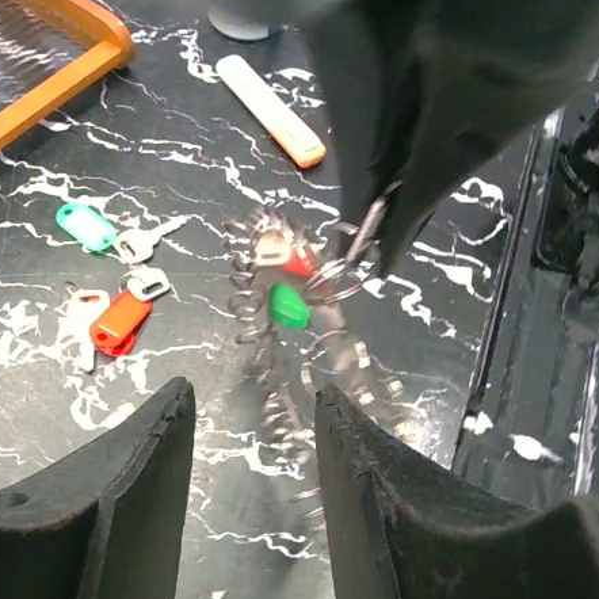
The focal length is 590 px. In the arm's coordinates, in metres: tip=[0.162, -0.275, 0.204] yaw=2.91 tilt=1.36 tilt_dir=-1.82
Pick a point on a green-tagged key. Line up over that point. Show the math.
Green-tagged key: at (83, 222)
Where the gripper would land: (229, 516)
Offset right in the image ~ -0.101 m
Offset up in the image ~ 0.186 m
Image right, in the arm's axes = (cos(yaw), sin(yaw)) = (cos(2.91), sin(2.91)) = (-0.973, 0.230)
Image up, in the arm's axes = (-sin(yaw), cos(yaw)) = (-0.230, -0.973)
Move = offset right * image right + offset up * image up = -0.101 * (-0.973, 0.230) + 0.186 * (-0.230, -0.973) = (0.055, -0.204) m
Goal = tip + move = (0.162, -0.275) + (0.055, -0.204) = (0.217, -0.479) m
Length of the move = sqrt(0.055**2 + (-0.204)**2) = 0.211 m
Lined up before moving (within 0.02 m)? 0.211 >= 0.02, so no
